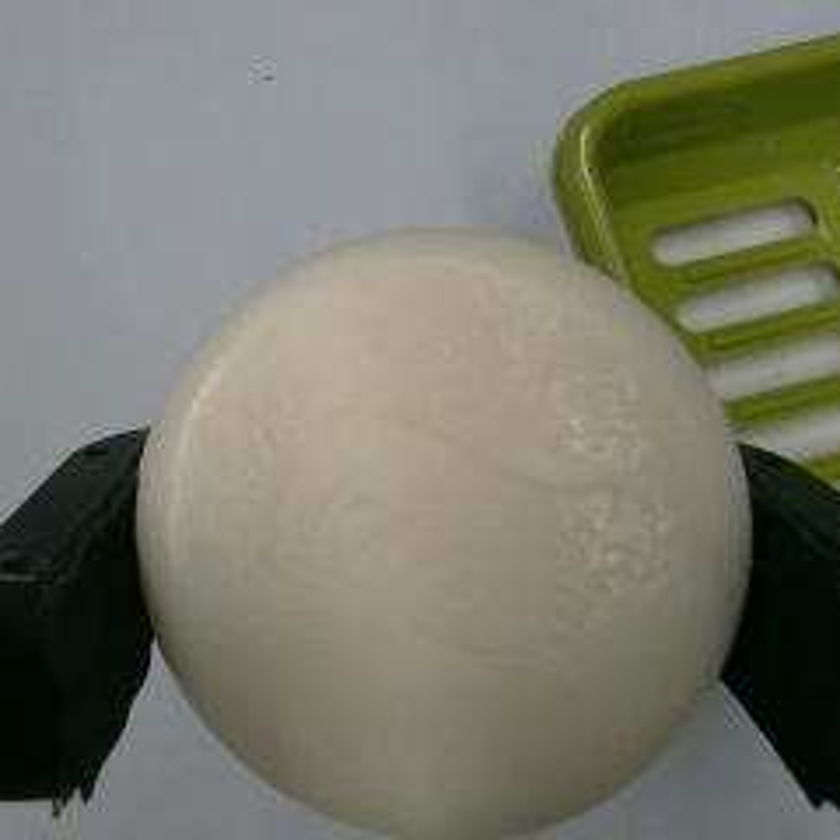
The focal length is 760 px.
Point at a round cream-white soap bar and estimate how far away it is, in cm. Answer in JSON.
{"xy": [442, 523], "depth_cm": 7.2}
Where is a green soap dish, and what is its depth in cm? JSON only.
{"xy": [792, 190], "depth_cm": 18.4}
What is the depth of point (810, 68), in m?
0.165
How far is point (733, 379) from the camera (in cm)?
17.9
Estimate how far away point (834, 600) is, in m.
0.068
